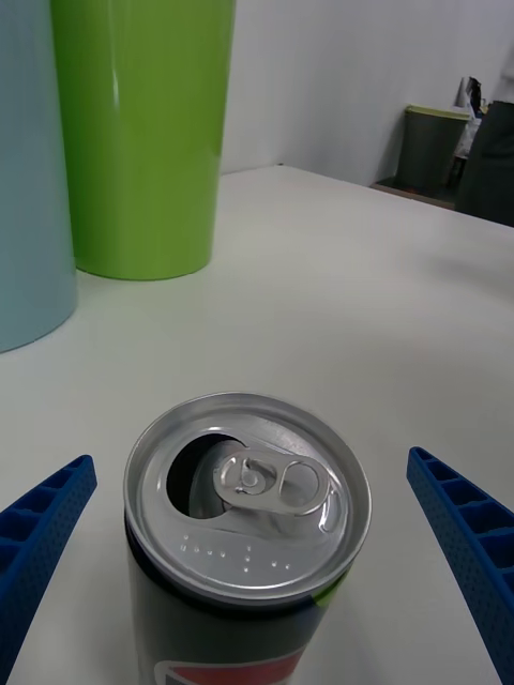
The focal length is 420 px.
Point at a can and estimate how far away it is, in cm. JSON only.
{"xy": [236, 536], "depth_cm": 8.1}
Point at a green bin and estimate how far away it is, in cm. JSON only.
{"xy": [428, 143], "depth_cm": 139.7}
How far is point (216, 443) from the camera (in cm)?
10.1
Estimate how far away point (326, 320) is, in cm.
36.1
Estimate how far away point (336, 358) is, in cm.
31.5
